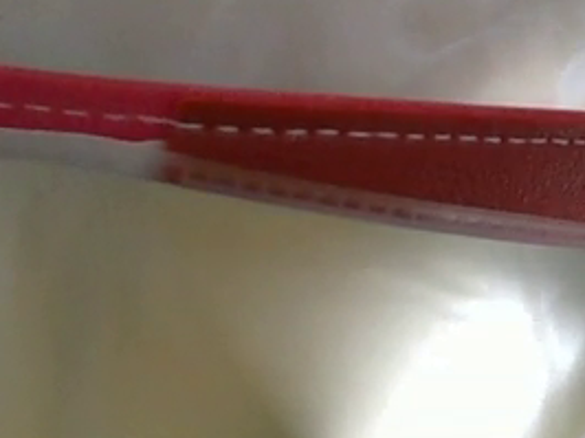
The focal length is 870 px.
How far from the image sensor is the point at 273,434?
8.8 cm

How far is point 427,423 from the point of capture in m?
0.09

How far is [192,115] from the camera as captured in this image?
72mm

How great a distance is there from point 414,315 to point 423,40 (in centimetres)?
3.7

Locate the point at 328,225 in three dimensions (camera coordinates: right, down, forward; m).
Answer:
(0.003, 0.001, 0.078)

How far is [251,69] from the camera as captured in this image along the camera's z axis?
0.293ft

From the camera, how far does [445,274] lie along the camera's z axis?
0.273 ft

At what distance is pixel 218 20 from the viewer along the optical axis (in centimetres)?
8.4

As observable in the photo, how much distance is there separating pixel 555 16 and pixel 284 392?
7.0cm

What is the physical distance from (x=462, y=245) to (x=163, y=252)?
2.8cm

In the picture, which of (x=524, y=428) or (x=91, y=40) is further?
(x=524, y=428)

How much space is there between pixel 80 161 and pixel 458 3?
0.06 meters

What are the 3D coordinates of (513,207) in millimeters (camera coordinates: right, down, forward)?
(23, -1, 89)

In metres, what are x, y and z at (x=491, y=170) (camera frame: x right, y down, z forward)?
(0.019, -0.005, 0.085)

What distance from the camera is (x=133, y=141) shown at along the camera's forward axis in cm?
7.1

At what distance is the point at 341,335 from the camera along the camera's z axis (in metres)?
0.09

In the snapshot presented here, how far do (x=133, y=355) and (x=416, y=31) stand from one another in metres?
0.05

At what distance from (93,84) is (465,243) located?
3.7cm

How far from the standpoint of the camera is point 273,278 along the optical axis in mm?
80
